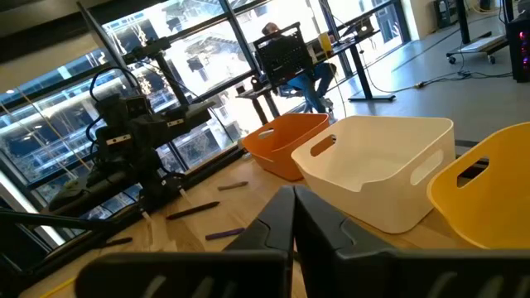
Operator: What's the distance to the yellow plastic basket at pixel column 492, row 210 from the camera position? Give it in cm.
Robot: around 25.1 cm
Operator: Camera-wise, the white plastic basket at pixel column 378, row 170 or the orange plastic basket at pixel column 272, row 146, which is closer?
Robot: the white plastic basket
